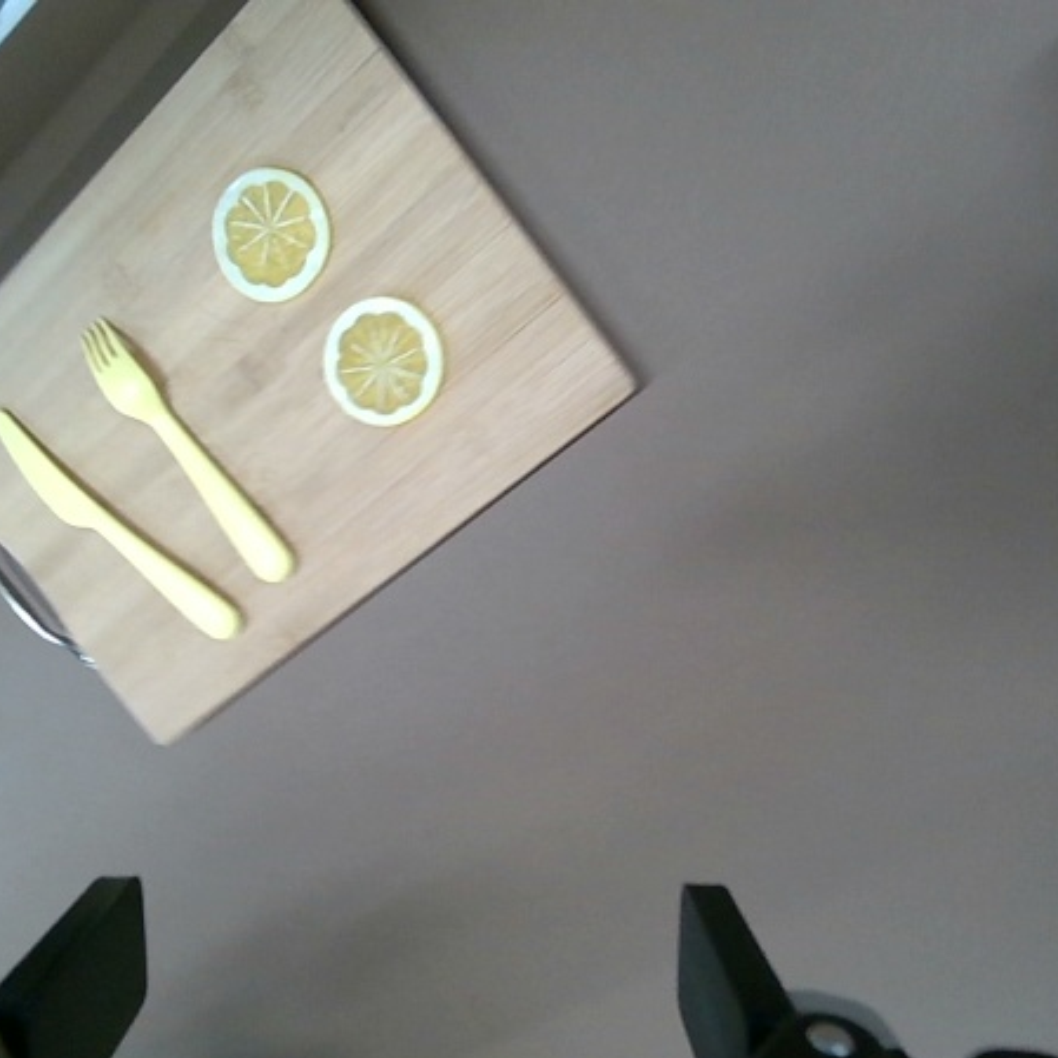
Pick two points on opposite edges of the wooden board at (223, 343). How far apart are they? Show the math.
Real size ~ 24.5 cm
Endpoints: (96, 175), (398, 573)
Apparent size = sqrt((398 - 96)**2 + (573 - 175)**2) = 500 px
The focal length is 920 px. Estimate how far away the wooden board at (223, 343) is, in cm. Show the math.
Depth = focal length * real size / apparent size = 920 * 24.5 / 500 = 45.1 cm
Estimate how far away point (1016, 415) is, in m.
0.389
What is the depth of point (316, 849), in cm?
52.8
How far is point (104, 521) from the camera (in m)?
0.479
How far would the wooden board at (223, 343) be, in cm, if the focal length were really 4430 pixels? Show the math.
Depth = focal length * real size / apparent size = 4430 * 24.5 / 500 = 217.1 cm
